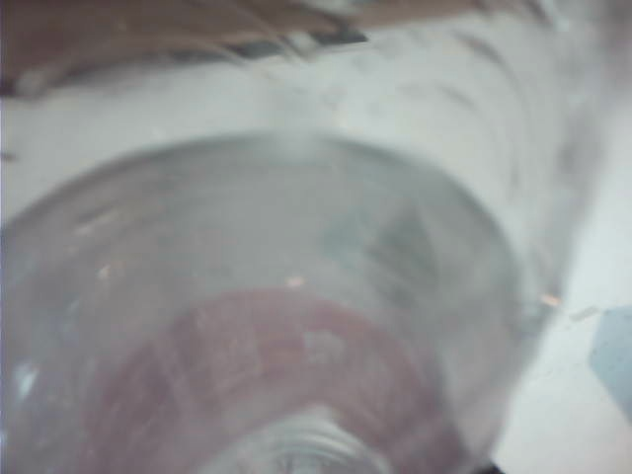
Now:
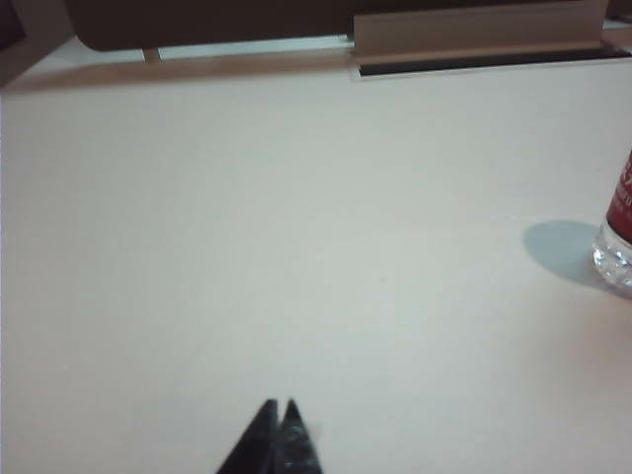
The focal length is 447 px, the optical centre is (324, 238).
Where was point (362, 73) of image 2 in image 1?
out of view
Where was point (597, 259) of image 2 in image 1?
out of view
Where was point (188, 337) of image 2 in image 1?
out of view
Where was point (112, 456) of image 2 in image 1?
out of view
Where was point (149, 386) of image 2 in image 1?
out of view
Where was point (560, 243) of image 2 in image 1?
out of view
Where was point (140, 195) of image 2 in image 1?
out of view
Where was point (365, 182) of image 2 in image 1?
out of view
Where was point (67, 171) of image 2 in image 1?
out of view
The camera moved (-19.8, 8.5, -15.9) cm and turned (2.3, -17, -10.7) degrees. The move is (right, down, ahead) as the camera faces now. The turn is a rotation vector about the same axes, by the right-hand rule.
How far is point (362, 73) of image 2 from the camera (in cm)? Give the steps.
Match in image 1: out of view, so can't triangulate
Estimated depth ≈ 62.0 cm
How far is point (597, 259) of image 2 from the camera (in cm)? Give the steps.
Match in image 1: out of view, so can't triangulate
Estimated depth ≈ 28.8 cm
